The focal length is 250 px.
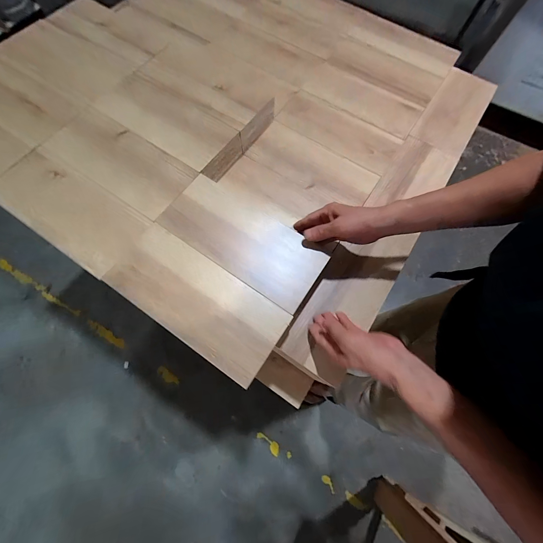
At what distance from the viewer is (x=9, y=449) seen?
100.3cm

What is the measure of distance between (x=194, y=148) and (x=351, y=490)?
1.47 metres

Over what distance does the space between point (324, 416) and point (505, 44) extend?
7.309 ft

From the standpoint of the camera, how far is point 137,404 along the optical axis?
1.17m

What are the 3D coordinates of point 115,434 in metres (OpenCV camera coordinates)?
(-0.697, 0.727, 1.115)

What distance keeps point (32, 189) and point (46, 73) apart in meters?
0.33

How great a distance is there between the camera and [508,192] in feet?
1.09

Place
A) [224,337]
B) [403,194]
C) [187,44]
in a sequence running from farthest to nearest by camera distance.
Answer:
[187,44]
[403,194]
[224,337]

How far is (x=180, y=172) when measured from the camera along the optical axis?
491 millimetres

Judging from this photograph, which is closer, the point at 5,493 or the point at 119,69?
the point at 119,69

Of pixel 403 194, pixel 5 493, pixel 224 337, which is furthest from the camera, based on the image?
pixel 5 493

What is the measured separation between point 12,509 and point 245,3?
6.694 ft

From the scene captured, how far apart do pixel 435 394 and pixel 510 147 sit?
2.49 metres

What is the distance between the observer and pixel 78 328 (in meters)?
1.26

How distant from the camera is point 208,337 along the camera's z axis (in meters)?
0.39

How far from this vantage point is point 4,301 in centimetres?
130.5

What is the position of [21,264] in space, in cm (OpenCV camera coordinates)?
(-140.6, -3.8, 140.6)

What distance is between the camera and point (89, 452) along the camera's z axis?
1.07 metres

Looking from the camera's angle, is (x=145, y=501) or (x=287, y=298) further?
(x=145, y=501)

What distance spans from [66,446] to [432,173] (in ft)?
5.42

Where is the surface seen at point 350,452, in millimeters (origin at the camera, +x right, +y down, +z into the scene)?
(363, 833, 1154)

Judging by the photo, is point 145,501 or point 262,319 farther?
point 145,501

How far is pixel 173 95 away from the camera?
57.0 centimetres
